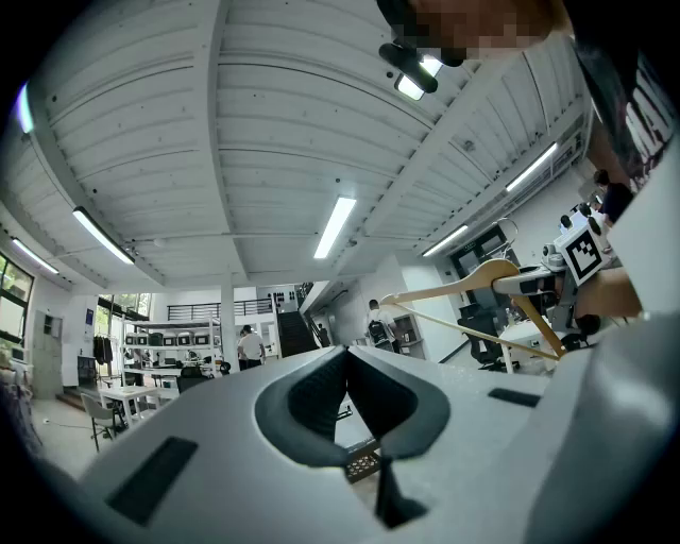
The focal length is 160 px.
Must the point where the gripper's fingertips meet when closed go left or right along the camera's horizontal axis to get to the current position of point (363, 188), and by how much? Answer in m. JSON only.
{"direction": "right", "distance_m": 0.272}

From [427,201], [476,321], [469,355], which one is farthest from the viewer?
[469,355]

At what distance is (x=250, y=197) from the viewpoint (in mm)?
1559

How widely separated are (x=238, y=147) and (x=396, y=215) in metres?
2.331

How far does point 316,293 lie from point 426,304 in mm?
3046

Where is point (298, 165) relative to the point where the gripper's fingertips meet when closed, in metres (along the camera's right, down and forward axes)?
(-0.431, -1.074, 1.273)

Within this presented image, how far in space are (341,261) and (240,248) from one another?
1976 mm

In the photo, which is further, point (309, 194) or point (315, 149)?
point (309, 194)

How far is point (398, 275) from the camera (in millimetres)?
3544

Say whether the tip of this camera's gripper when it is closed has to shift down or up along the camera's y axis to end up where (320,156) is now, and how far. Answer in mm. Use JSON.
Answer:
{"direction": "up", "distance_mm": 1141}

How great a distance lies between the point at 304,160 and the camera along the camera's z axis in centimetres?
135.7

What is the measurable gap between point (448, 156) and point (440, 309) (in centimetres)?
325.1

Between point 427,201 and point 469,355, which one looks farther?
point 469,355

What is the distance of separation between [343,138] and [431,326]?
12.129ft

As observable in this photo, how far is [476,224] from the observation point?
2.998 m

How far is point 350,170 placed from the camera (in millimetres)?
1575

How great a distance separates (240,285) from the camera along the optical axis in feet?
9.912

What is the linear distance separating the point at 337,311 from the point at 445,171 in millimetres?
5396

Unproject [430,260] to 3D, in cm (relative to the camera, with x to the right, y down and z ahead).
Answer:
(248.7, -23.4, 411.8)

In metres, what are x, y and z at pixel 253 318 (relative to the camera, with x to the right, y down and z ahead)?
(-3.255, 1.820, 5.382)

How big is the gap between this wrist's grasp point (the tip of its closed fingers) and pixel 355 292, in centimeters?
504.6

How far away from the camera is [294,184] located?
5.196ft

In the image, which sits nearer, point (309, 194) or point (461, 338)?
point (309, 194)

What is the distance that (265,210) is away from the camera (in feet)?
5.947

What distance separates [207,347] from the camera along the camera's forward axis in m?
1.956

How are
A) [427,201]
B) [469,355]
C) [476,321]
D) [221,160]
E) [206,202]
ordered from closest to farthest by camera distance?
1. [221,160]
2. [206,202]
3. [476,321]
4. [427,201]
5. [469,355]

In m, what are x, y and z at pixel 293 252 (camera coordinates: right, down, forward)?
(-0.870, -0.311, 2.863)
